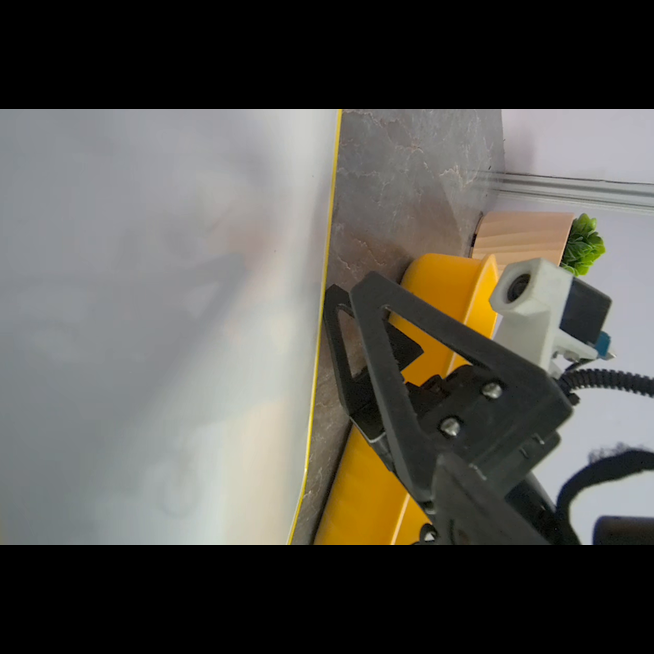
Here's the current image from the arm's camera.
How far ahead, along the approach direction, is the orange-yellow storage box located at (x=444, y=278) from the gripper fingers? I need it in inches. about 8.7 inches
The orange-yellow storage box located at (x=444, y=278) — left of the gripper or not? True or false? false
